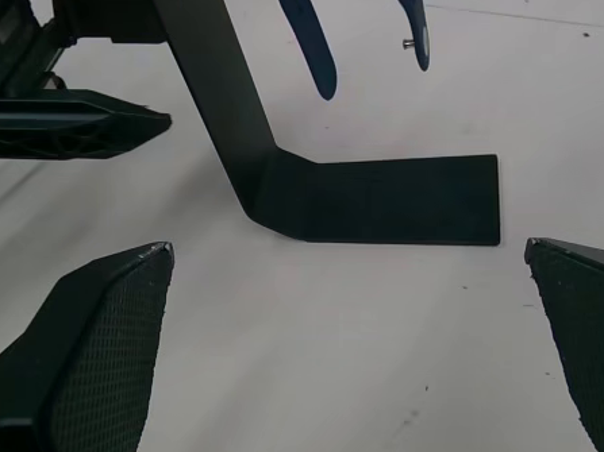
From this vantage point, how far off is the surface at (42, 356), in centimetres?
About 6.3 cm.

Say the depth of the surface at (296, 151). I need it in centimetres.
About 29.7 cm.

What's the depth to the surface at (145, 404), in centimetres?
About 8.7 cm.

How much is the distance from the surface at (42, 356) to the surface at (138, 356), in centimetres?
About 2.2 cm.

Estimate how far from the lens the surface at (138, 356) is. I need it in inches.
About 3.3 in.

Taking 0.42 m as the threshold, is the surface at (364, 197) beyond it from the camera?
No.

